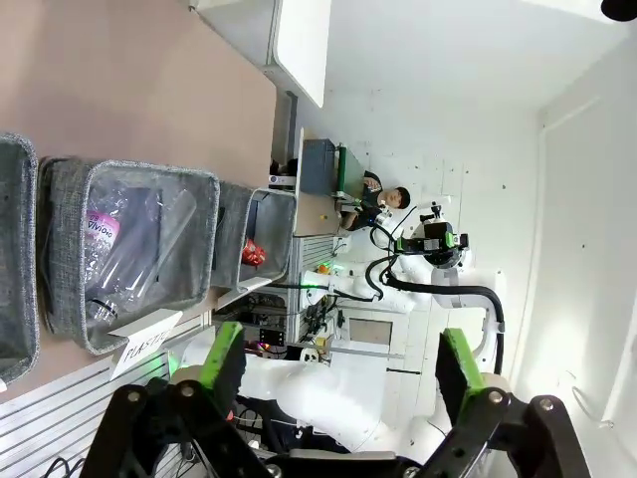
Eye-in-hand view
<question>does the basket located at (230,234) sit further than 0.95 meters away from the lens
True or false?</question>
<answer>False.</answer>
<question>I want to know how far the spot at (590,368) is from the camera. I need it in m.</question>
<answer>1.80 meters.</answer>
<question>In terms of depth, which comes first from the camera: the spot at (159,233) or the spot at (456,216)?</question>
<answer>The spot at (159,233).</answer>
<question>Which is closer to the camera if you compare the spot at (530,152) and the spot at (60,434)?</question>
<answer>The spot at (60,434).</answer>
<question>What's the distance from my viewpoint to the spot at (492,197)? I need it in m.</question>
<answer>2.94 meters.</answer>
<question>How far does the spot at (539,427) lie from the point of view of this shot? I need it in m.</question>
<answer>0.08 meters.</answer>
<question>what is distance between the basket located at (230,234) and the spot at (590,368)
I need it in m.</question>
<answer>2.46 meters.</answer>
